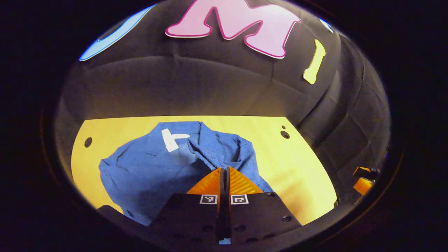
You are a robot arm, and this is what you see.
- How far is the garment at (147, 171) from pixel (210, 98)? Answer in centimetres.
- 32.3 cm
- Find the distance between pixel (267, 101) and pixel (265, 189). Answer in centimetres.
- 36.9 cm
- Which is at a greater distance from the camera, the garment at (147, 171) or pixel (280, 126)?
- Pixel (280, 126)
